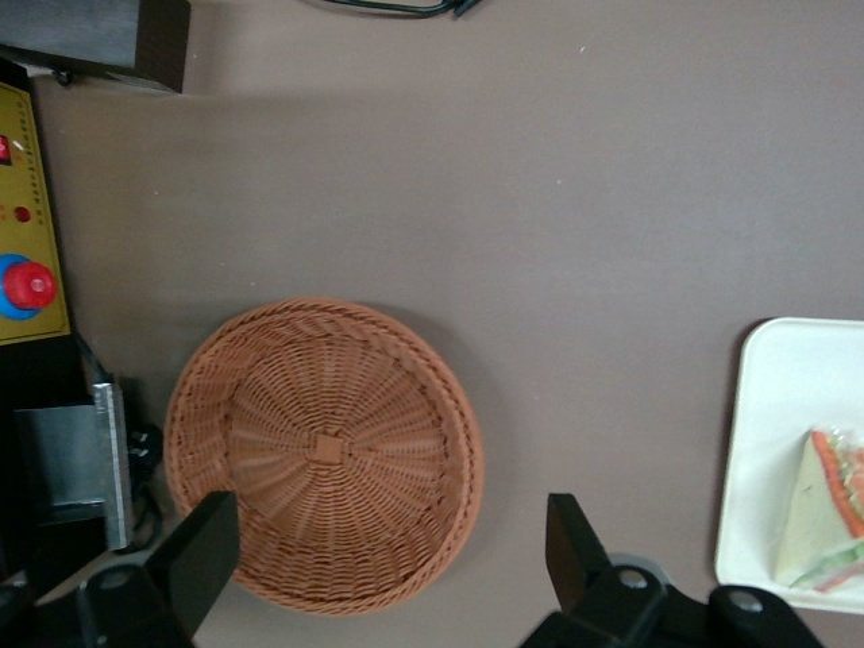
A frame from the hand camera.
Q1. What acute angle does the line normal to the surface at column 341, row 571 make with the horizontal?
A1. 33°.

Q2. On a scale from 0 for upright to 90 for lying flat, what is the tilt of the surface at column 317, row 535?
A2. 87°.

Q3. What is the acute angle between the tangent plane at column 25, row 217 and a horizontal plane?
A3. 88°.

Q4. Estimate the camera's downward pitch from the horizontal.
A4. 81°.

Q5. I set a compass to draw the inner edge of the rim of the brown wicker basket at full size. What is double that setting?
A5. 27 cm.

